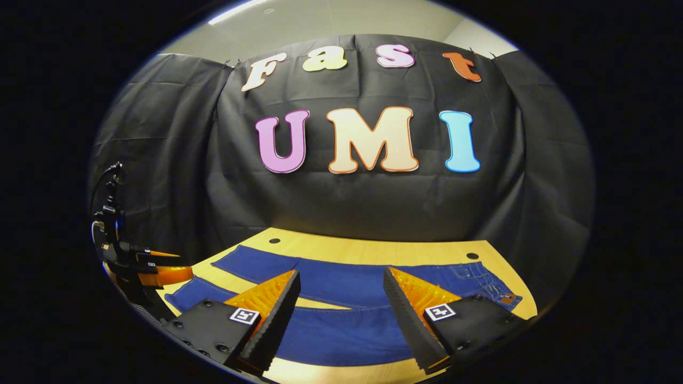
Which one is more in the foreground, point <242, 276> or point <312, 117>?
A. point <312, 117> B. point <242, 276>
B
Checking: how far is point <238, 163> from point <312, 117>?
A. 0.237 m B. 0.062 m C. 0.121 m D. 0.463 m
D
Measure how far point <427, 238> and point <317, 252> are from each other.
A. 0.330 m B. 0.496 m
B
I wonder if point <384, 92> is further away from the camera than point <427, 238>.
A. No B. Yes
A
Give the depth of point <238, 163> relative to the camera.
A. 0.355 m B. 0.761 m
B
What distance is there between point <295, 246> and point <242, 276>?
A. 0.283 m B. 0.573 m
A
